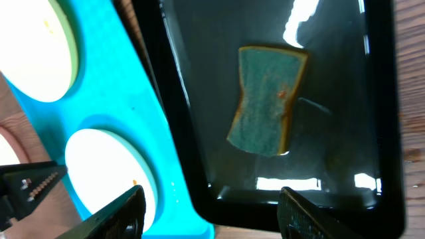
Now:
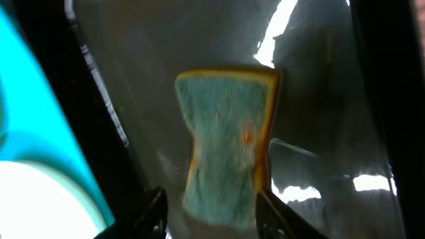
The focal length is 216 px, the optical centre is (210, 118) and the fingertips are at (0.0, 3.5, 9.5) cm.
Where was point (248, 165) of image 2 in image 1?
[279, 114]
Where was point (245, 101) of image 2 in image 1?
[285, 69]
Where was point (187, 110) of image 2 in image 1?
[244, 72]
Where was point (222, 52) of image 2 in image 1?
[269, 35]
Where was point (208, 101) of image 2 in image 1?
[260, 66]
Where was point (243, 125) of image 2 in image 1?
[281, 86]
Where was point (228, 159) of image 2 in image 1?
[267, 107]
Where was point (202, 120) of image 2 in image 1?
[253, 80]
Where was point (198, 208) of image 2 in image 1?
[240, 141]
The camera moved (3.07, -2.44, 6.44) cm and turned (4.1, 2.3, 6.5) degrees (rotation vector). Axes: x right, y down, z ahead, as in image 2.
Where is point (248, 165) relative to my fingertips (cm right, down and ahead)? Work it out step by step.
In image 1: (279, 114)
Lens distortion: small
With the camera's turn undone = (279, 114) rotated by (-4.1, -2.3, -6.5) degrees = (270, 122)
Disparity in y = 122 - 165 = -43 px
Pixels from centre = 122 - 118 = 4 px
Depth = (focal length × move down - pixels from centre × move ahead) / disparity = (216 × (-2.44) - 4 × 6.44) / (-43) = (-527.04 - 25.76) / (-43) = -552.8 / (-43) = 12.9 cm
Right of the camera = (x - centre x) × depth / focal length = (248 - 210) × 12.9 / 216 = 2.3 cm
Down from the camera = (y - centre y) × depth / focal length = (165 - 118) × 12.9 / 216 = 2.8 cm
Offset = (right, down, depth) - fingertips = (2.3, 2.8, 12.9) - (0.0, 3.5, 9.5) = (2.3, -0.7, 3.4) cm
Would closing now pinch that exact spot? no
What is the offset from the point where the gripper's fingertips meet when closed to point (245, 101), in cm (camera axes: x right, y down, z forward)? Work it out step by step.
In image 1: (285, 69)
Lens distortion: small
With the camera's turn undone = (285, 69) rotated by (-4.1, -2.3, -6.5) degrees = (269, 78)
Disparity in x = 269 - 245 = 24 px
Pixels from centre = 269 - 210 = 59 px
Depth = (focal length × move right - pixels from centre × move ahead) / disparity = (216 × 3.07 - 59 × 6.44) / 24 = (663.12 - 379.96) / 24 = 283.16 / 24 = 11.8 cm
Right of the camera = (x - centre x) × depth / focal length = (245 - 210) × 11.8 / 216 = 1.9 cm
Down from the camera = (y - centre y) × depth / focal length = (101 - 118) × 11.8 / 216 = -0.9 cm
Offset = (right, down, depth) - fingertips = (1.9, -0.9, 11.8) - (0.0, 3.5, 9.5) = (1.9, -4.4, 2.3) cm
Would closing now pinch that exact spot? no
